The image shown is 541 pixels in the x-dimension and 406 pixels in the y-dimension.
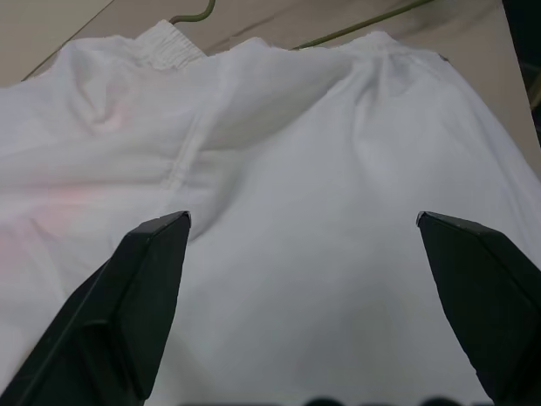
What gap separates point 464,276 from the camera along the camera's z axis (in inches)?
3.17

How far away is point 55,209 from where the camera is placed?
18.2 centimetres

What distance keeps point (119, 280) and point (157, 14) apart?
0.344 metres

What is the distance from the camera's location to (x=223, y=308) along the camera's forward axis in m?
0.153

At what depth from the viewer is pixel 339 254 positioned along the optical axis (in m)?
0.169

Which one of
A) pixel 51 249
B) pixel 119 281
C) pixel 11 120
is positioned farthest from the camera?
pixel 11 120

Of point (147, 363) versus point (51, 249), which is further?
point (51, 249)

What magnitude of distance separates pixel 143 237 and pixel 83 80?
0.806 feet

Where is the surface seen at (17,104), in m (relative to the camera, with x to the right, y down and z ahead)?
(-0.183, -0.072, 0.246)

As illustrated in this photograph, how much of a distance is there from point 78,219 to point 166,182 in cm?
4.8

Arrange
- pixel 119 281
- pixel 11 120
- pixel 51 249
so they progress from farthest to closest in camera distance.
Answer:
1. pixel 11 120
2. pixel 51 249
3. pixel 119 281

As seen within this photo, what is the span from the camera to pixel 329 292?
0.157 m

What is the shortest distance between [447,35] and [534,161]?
0.152 metres

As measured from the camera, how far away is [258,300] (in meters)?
0.156

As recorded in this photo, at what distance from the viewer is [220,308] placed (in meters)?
0.153

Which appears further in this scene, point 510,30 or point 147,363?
point 510,30

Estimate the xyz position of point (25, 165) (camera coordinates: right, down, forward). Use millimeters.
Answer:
(-146, -22, 203)

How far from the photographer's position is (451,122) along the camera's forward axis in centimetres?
22.2

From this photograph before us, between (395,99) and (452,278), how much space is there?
183 mm

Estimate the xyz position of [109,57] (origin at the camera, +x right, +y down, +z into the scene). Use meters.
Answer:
(-0.135, -0.123, 0.287)

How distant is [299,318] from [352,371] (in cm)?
3.0

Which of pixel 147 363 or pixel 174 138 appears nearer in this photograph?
pixel 147 363

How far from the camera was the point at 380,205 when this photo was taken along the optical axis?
0.185 m
